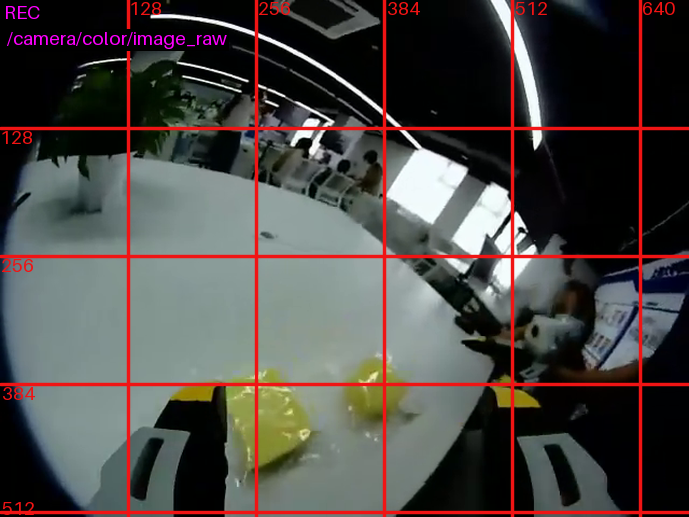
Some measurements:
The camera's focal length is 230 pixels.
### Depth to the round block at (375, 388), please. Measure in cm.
26.4 cm

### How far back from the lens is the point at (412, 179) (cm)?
522.5 cm

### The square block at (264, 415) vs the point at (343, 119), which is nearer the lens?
the square block at (264, 415)

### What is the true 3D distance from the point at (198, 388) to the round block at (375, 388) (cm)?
22.5 cm

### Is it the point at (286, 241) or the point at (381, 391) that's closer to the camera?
the point at (381, 391)

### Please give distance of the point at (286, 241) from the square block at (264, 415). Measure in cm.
47.5 cm

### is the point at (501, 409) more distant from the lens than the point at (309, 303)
no

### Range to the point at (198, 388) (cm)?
8.0 cm

